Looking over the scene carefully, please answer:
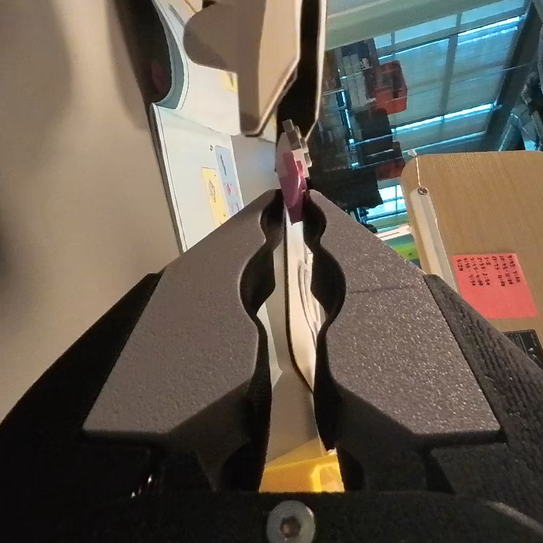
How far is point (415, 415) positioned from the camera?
6.8 centimetres

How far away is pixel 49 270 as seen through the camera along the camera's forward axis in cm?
13.6

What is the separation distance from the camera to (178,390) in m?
0.074

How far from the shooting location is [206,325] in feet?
0.280

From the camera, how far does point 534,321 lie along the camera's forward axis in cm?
44.8

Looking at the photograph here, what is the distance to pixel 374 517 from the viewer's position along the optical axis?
2.11 inches

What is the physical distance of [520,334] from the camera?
1.447 ft

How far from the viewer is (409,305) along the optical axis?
8.7 centimetres
